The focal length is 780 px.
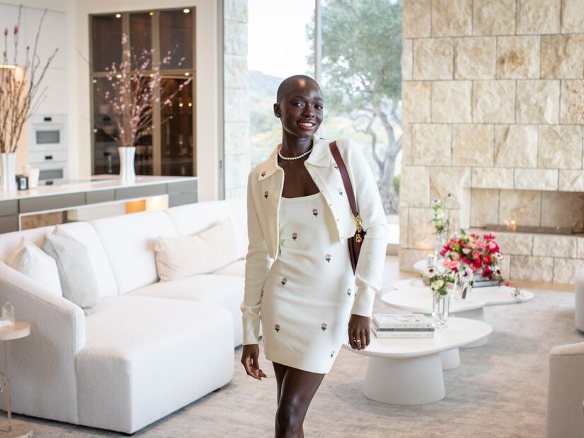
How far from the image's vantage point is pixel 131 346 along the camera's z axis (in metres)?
3.54

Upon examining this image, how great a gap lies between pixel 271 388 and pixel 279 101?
226 centimetres

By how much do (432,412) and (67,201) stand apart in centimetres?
387

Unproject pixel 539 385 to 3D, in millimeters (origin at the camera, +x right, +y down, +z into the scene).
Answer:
(1358, 910, 4297)

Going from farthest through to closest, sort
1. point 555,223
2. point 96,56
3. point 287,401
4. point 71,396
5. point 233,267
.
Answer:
point 96,56 → point 555,223 → point 233,267 → point 71,396 → point 287,401

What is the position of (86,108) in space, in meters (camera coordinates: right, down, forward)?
(-2.40, -1.29, 9.10)

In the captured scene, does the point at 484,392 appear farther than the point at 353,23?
No

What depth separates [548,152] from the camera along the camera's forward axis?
708 centimetres

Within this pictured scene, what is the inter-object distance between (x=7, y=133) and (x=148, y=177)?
1802mm

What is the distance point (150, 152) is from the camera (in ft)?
29.1

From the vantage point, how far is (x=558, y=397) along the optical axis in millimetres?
3058

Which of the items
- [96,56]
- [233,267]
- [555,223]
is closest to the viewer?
[233,267]

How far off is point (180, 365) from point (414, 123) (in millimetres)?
4441

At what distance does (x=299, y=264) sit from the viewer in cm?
231

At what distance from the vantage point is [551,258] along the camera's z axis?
720 cm

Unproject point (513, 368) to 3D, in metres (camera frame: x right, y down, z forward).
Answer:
(1.30, 0.88, 4.61)

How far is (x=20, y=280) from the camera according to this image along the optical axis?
372 centimetres

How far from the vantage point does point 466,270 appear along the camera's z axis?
485 centimetres

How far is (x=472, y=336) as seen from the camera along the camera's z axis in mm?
4103

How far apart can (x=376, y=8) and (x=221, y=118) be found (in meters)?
2.04

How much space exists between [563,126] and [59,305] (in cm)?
505

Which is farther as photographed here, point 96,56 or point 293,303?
point 96,56

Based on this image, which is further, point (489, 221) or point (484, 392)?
point (489, 221)
